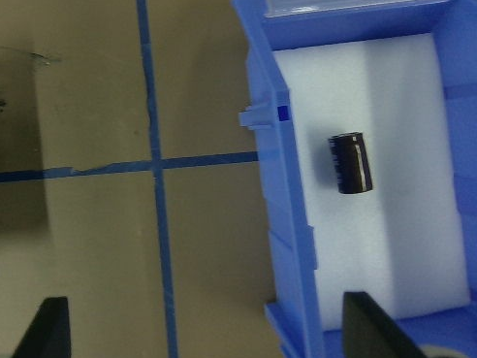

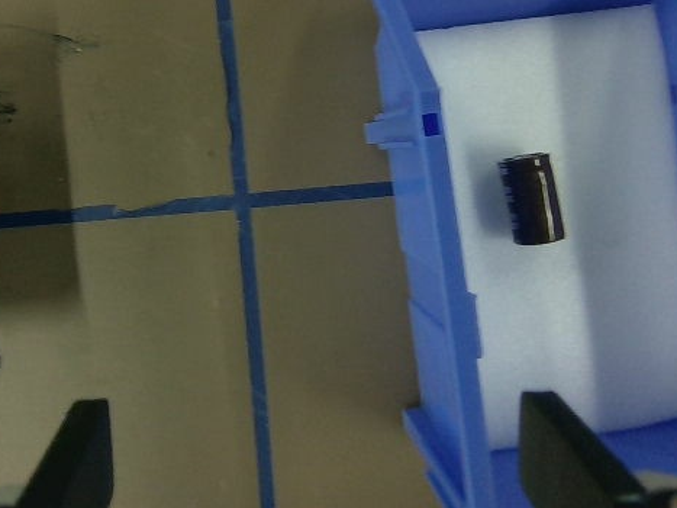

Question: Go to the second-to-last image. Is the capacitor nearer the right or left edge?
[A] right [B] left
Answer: [A] right

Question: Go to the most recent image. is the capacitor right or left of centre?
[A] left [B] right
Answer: [B] right

